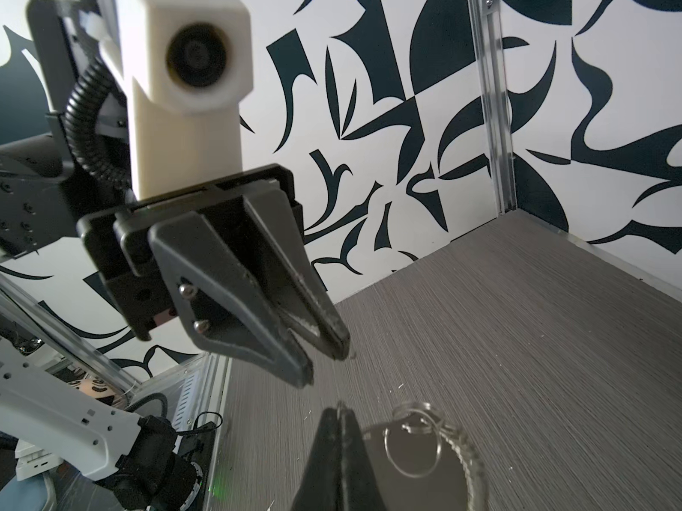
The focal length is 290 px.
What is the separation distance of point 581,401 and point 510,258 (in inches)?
10.21

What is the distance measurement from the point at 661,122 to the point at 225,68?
497mm

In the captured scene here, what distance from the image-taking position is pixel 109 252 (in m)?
0.12

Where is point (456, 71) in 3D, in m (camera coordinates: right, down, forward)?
(0.220, -0.329, 0.553)

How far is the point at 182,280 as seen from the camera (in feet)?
0.39

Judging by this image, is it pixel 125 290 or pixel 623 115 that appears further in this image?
pixel 623 115

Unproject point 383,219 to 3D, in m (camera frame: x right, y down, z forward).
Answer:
(0.096, -0.078, 0.666)

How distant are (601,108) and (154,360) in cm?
99.5

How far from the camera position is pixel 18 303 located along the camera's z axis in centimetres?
58.8

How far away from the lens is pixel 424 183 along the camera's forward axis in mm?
644

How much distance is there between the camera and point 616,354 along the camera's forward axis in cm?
35.5

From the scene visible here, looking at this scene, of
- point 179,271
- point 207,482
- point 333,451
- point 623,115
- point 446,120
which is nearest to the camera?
point 333,451

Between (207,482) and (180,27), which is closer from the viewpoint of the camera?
(180,27)

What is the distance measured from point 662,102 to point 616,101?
0.170 feet

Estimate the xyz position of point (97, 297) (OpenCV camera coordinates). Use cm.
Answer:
(-52.8, 8.5, 62.0)

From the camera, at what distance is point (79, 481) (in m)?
0.57

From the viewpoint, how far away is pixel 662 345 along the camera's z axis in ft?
1.12

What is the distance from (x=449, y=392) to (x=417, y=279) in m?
0.24

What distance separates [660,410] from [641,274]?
0.22 m

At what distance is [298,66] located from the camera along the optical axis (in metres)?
0.50

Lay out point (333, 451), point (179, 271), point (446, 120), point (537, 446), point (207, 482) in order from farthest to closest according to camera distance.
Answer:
point (446, 120) > point (207, 482) > point (537, 446) > point (179, 271) > point (333, 451)

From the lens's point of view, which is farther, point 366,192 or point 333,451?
point 366,192

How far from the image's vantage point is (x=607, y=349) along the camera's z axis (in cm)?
36.4
